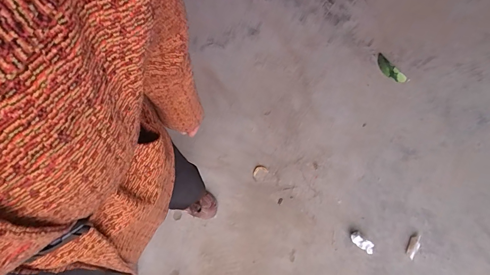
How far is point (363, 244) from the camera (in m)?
1.11
